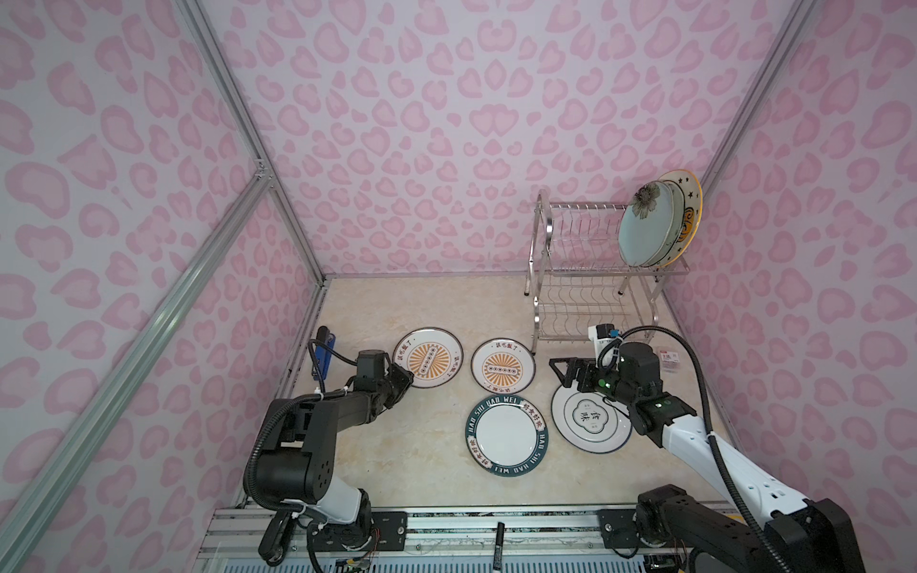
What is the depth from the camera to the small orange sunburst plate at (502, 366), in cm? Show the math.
True size ≈ 17.8 cm
Edges: (502, 335), (502, 396)
Size in pixels = 396 - 335 = 61 px
Focal length ≈ 360 px
Depth = focal length × true size / size in pixels = 360 × 17.8 / 61 = 105.0 cm
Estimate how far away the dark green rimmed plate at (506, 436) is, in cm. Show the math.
True size ≈ 20.0 cm
Edges: (464, 436), (548, 436)
Size in pixels = 548 - 464 = 84 px
Depth = focal length × true size / size in pixels = 360 × 20.0 / 84 = 85.7 cm
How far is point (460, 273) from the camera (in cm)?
124.8
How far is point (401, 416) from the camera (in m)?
0.930
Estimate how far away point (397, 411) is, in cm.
93.4
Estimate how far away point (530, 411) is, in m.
0.902
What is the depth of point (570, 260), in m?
1.228
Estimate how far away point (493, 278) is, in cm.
123.1
